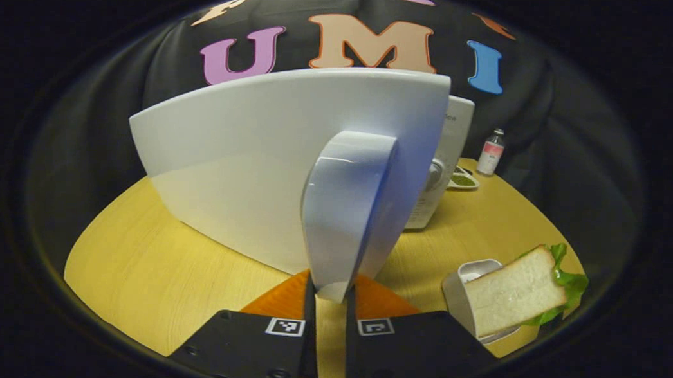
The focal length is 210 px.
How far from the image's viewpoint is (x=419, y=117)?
0.223ft

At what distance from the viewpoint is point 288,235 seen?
0.15m

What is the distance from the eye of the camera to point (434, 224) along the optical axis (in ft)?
1.08

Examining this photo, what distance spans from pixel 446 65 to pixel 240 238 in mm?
660

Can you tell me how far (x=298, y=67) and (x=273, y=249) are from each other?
1.801 ft

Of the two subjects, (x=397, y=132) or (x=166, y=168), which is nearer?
(x=397, y=132)

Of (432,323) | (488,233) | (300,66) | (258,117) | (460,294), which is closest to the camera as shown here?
(432,323)

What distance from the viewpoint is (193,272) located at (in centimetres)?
20.8

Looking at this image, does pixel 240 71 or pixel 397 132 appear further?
pixel 240 71

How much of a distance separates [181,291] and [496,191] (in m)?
0.67

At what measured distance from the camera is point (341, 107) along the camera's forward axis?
75mm

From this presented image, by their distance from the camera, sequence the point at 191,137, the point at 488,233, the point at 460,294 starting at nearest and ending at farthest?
1. the point at 191,137
2. the point at 460,294
3. the point at 488,233

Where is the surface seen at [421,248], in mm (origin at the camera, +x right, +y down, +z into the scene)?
(135, 105, 293)

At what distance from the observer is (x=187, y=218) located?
239 millimetres

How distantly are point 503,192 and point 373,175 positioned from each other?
1.791 ft

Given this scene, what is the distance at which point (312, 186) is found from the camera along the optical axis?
0.215 feet

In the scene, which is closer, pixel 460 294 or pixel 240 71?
pixel 460 294

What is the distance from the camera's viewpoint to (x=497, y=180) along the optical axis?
0.47m

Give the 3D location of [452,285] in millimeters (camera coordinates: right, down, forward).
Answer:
(138, 127, 188)

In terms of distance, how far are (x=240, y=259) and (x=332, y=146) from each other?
0.809ft

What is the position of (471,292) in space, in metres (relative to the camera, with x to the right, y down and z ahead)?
(0.146, 0.124, 0.158)

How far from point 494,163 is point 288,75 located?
2.092 feet

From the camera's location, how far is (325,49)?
43.9 cm
